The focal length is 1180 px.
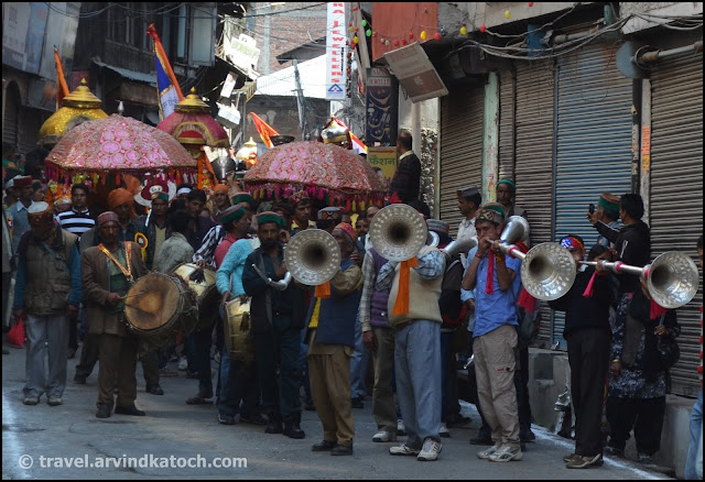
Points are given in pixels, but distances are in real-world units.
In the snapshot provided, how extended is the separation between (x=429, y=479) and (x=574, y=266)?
1906 millimetres

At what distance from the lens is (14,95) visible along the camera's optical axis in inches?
993

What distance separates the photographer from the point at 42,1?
24.3 metres

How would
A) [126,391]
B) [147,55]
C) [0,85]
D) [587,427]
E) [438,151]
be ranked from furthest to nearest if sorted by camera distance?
[147,55]
[438,151]
[0,85]
[126,391]
[587,427]

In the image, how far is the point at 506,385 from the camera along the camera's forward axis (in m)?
8.73

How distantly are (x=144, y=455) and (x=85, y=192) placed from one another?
5923 millimetres

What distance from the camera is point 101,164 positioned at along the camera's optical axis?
537 inches

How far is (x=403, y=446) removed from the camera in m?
8.91

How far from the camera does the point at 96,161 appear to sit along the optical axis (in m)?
13.7

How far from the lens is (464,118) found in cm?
1611

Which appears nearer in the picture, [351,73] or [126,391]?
[126,391]

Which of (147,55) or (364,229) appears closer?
(364,229)

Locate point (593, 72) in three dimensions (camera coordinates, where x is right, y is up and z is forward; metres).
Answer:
(2.58, 1.81, 12.65)

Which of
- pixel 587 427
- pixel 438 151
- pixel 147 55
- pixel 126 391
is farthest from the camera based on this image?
pixel 147 55

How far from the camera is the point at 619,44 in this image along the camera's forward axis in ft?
39.9

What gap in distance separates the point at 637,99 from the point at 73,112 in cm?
1178

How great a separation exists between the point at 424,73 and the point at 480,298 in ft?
22.8

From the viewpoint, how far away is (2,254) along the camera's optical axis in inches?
467

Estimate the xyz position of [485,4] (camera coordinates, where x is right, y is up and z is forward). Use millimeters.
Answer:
(1612, 2870, 14344)

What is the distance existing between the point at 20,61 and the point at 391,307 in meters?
17.3

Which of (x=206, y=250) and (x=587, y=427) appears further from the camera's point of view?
(x=206, y=250)

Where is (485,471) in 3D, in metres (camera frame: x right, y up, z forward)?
(0.93, -1.61, 8.23)

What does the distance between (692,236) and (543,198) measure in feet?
10.6
